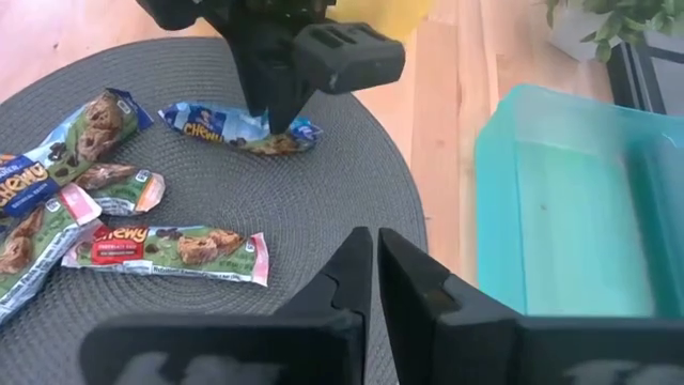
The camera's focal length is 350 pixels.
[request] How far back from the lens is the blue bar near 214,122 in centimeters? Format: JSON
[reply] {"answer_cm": 27.6}
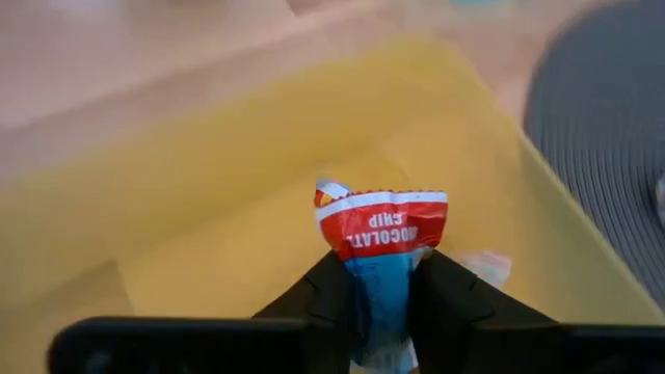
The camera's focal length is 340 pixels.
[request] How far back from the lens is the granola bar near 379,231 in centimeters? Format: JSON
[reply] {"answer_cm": 7.9}
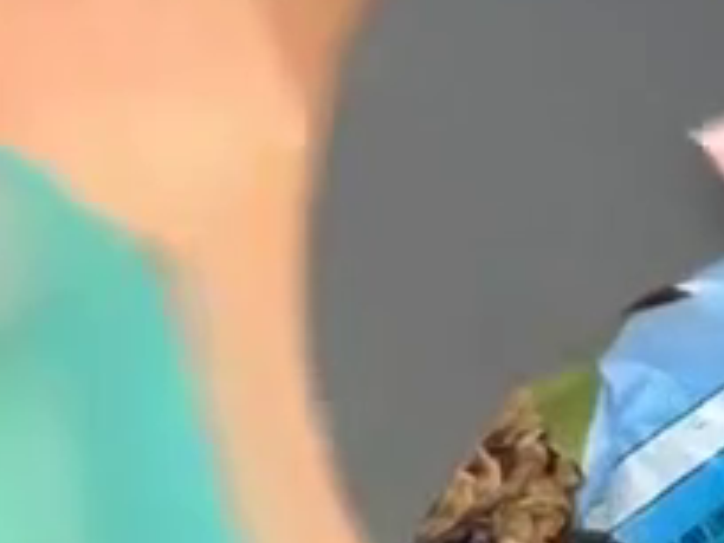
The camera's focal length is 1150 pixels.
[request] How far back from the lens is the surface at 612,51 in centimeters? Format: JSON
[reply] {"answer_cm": 32.3}
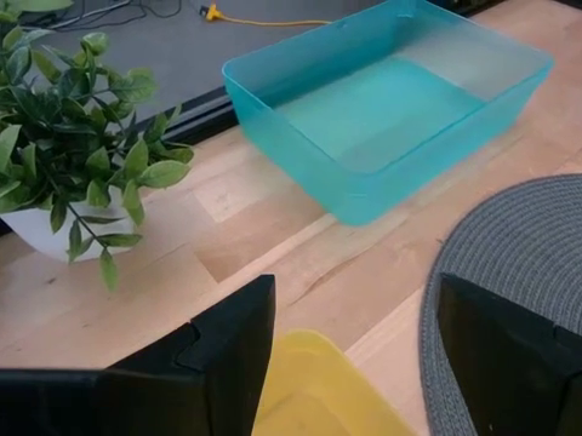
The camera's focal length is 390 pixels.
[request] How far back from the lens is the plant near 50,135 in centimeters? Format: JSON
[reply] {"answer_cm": 22.9}
